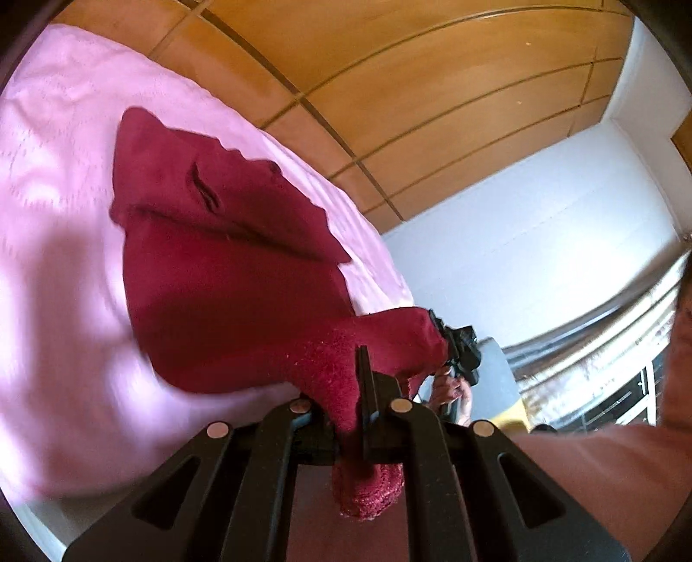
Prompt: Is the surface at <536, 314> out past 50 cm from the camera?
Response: yes

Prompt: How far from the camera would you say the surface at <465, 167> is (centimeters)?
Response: 119 cm

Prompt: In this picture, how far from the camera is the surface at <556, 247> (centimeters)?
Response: 122 cm

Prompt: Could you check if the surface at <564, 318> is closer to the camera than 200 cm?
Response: yes

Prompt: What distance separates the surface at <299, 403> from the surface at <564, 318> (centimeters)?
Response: 172 cm

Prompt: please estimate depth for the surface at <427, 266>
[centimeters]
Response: 153 cm

